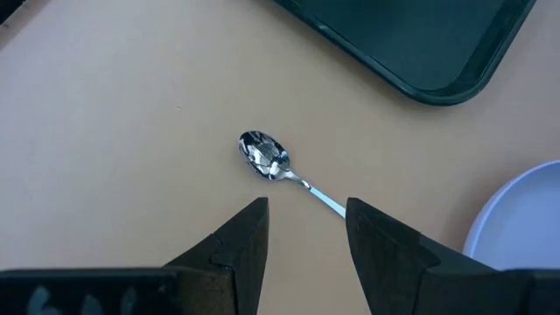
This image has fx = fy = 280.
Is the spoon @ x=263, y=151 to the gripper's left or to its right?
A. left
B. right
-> A.
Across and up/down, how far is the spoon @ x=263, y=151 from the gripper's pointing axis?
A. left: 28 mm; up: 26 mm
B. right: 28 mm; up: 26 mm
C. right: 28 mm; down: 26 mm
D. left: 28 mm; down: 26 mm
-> D.
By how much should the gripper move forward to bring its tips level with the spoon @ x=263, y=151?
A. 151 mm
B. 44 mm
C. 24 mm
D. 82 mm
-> A.
